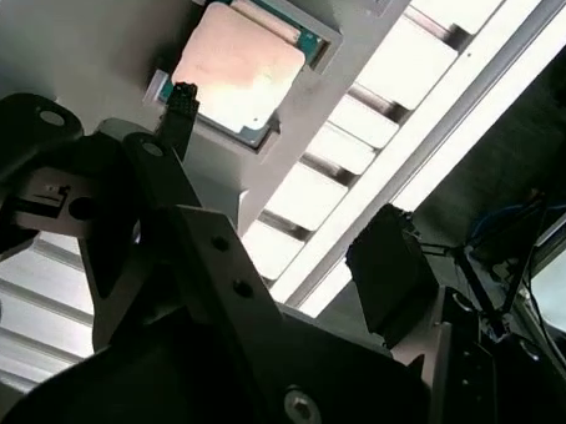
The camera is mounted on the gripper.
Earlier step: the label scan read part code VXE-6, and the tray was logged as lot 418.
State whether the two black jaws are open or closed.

open

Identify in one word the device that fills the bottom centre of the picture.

Gripper

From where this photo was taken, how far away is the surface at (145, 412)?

6.1 centimetres from the camera.

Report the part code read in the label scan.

The label scan read part code VXE-6.

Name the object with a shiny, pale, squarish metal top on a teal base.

a CPU chip

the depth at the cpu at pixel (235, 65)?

Somewhere near 19.1 centimetres.

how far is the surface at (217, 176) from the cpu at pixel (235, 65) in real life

Somewhere around 6.2 centimetres.

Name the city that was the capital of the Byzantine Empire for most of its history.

Constantinople

